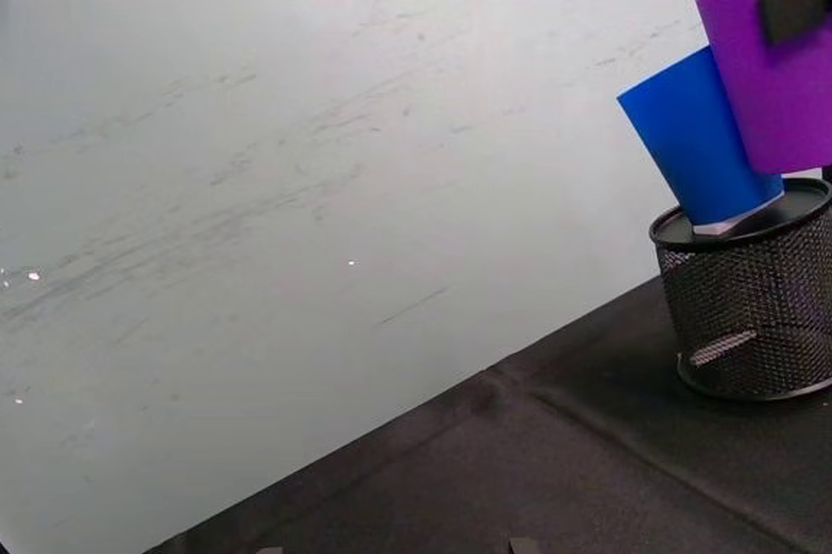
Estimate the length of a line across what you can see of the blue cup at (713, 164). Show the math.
Real span ≈ 8.5 cm
Opposite edges: (662, 71), (744, 219)
Span in pixels = √((744 − 662)² + (219 − 71)²) = 169 px
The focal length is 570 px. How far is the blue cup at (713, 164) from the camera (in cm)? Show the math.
Distance from the camera = focal length × real span / span in pixels = 570 × 8.5 / 169 = 28.7 cm
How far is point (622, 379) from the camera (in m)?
0.383
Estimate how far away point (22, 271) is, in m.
0.586
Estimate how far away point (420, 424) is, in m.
0.425
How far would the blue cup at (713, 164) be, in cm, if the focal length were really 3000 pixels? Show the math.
Distance from the camera = focal length × real span / span in pixels = 3000 × 8.5 / 169 = 150.9 cm
